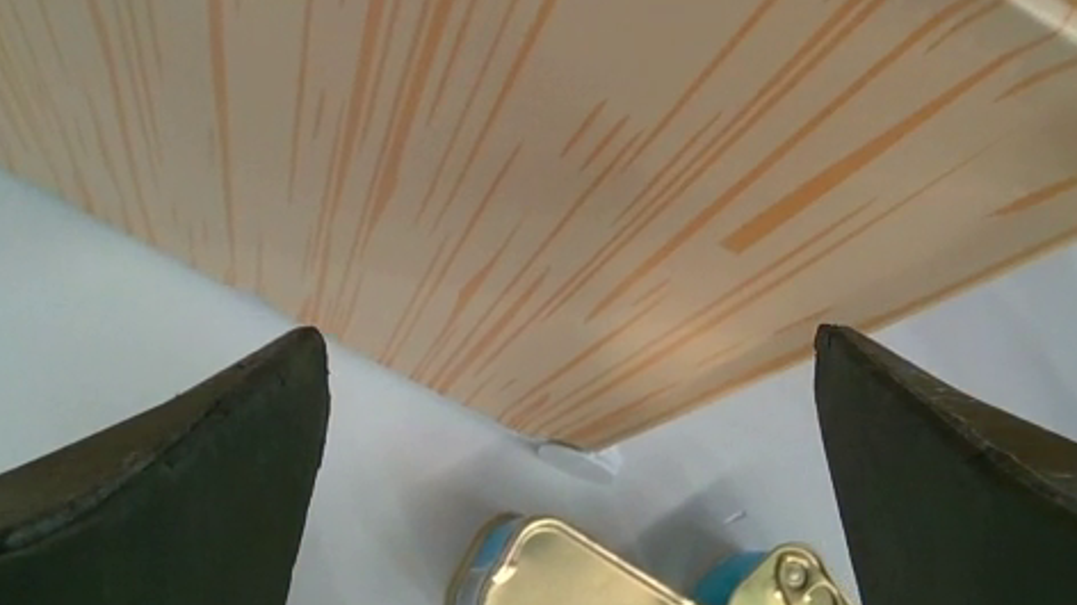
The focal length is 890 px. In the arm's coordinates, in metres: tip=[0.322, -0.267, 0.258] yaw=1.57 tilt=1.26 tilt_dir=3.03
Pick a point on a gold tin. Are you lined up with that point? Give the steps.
Gold tin: pixel (541, 597)
Going straight down, the gripper lands at: (376, 492)
Gap right in the picture: about 0.057 m
Gap up in the picture: about -0.040 m
Picture right, in the arm's axes = (cos(yaw), sin(yaw)) = (cos(1.57), sin(1.57)) = (0.001, 1.000)
Picture up, in the arm's axes = (-sin(yaw), cos(yaw)) = (-1.000, 0.001)
Move = gap right * picture right + gap up * picture up = 0.057 * (0.001, 1.000) + (-0.040) * (-1.000, 0.001) = (0.040, 0.057) m
New position = tip + move = (0.322, -0.267) + (0.040, 0.057) = (0.362, -0.210) m
Distance to move = sqrt(0.040^2 + 0.057^2) = 0.070 m
Lined up (within 0.02 m)? 0.070 >= 0.02, so no
